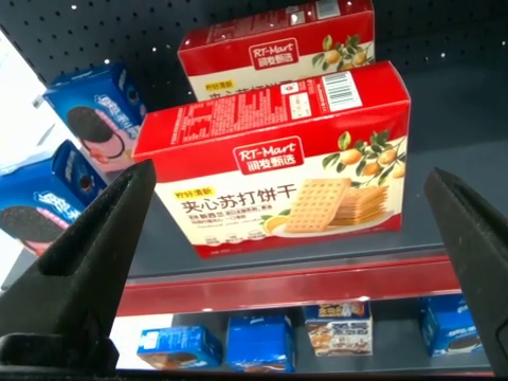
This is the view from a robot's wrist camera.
The real width of the red cracker box at (277, 157) is roughly 8 inches.
The range from the camera to the red cracker box at (277, 157) is 10 inches.
